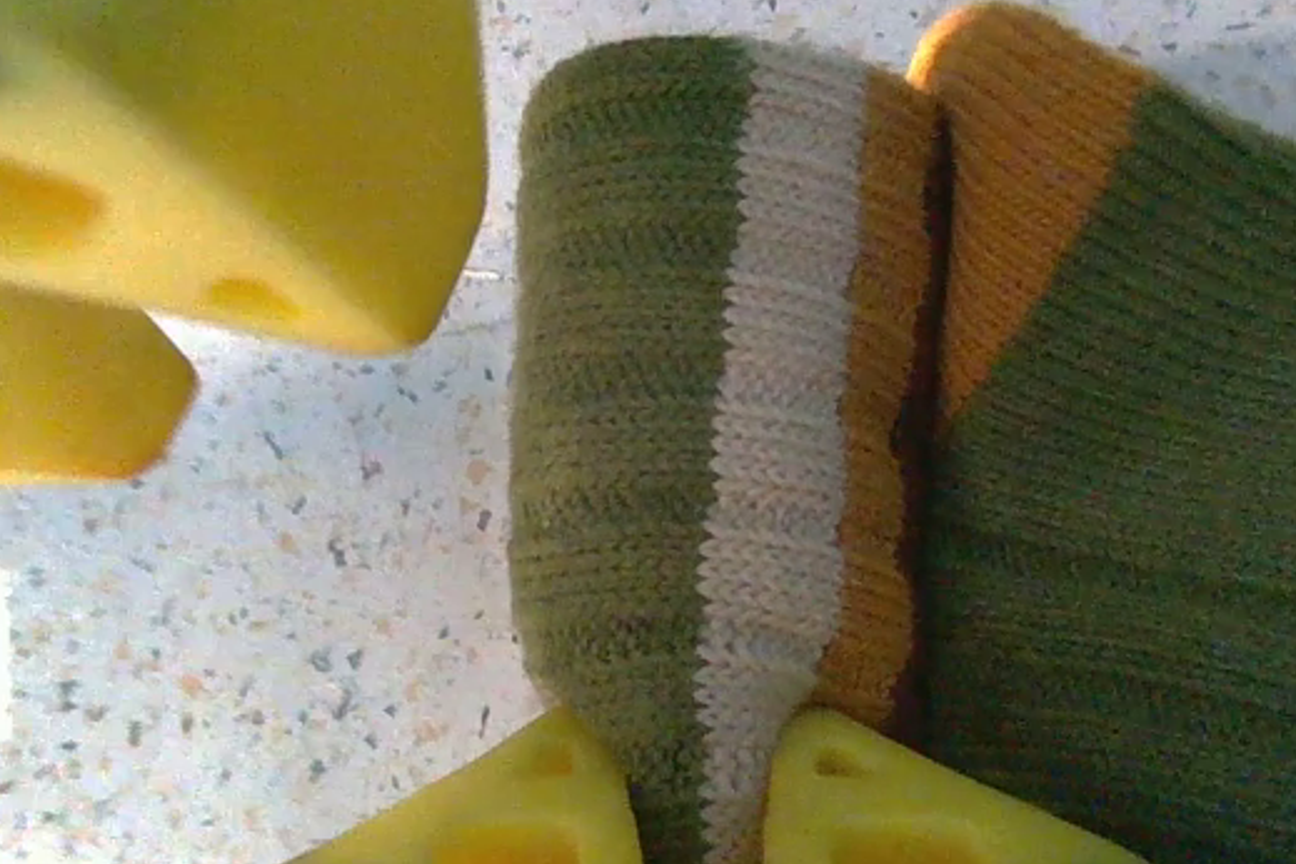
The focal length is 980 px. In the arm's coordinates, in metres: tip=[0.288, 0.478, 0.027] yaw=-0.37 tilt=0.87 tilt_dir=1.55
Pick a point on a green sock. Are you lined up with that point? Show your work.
Green sock: at (1204, 598)
Going straight down, the gripper lands at: (776, 769)
Error right in the picture: about 0.047 m
Error up in the picture: about 0.015 m
Picture right, in the arm's axes = (cos(yaw), sin(yaw)) = (cos(-0.37), sin(-0.37)) = (0.932, -0.362)
Picture up, in the arm's axes = (-sin(yaw), cos(yaw)) = (0.362, 0.932)
Move = error right * picture right + error up * picture up = 0.047 * (0.932, -0.362) + 0.015 * (0.362, 0.932) = (0.049, -0.003) m
Target = tip + move = (0.288, 0.478) + (0.049, -0.003) = (0.337, 0.475) m
Distance to move = sqrt(0.049^2 + (-0.003)^2) = 0.049 m
Lined up (within 0.02 m)? 0.049 >= 0.02, so no
